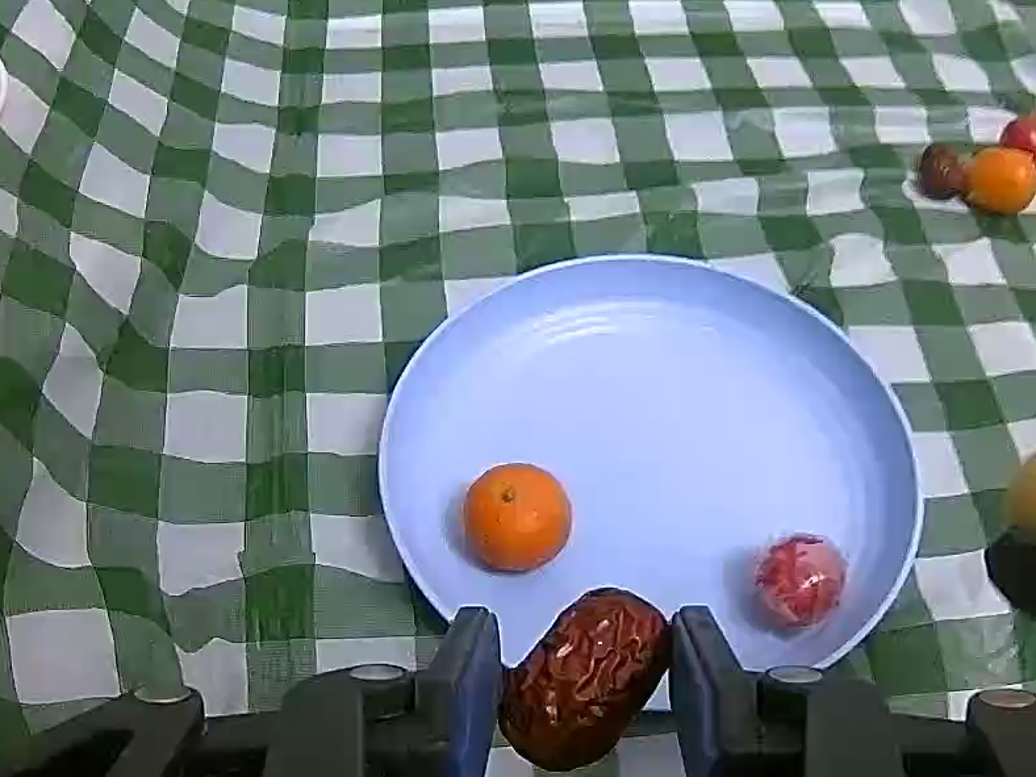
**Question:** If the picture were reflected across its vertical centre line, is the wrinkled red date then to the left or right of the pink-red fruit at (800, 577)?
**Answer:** right

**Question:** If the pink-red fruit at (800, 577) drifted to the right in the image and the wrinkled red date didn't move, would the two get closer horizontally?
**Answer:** no

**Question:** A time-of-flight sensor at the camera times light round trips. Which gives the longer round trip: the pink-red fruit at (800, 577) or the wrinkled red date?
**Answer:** the pink-red fruit

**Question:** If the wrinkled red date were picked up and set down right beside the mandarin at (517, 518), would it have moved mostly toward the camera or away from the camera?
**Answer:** away from the camera

